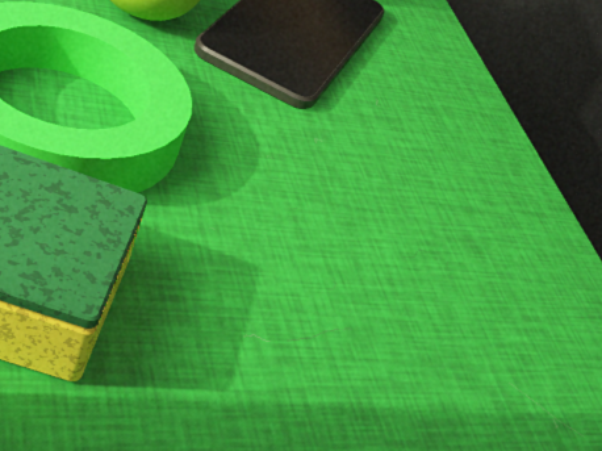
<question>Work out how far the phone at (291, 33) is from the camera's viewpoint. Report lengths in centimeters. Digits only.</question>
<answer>61.9</answer>
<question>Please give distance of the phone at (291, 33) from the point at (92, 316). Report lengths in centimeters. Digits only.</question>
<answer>29.1</answer>
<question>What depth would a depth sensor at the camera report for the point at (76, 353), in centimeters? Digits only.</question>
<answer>38.2</answer>
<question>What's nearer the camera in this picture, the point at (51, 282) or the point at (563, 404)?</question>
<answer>point at (51, 282)</answer>
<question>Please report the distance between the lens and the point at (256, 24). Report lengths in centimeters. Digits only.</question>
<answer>61.4</answer>
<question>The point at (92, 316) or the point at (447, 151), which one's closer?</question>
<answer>point at (92, 316)</answer>
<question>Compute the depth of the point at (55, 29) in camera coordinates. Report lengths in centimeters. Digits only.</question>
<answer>51.7</answer>
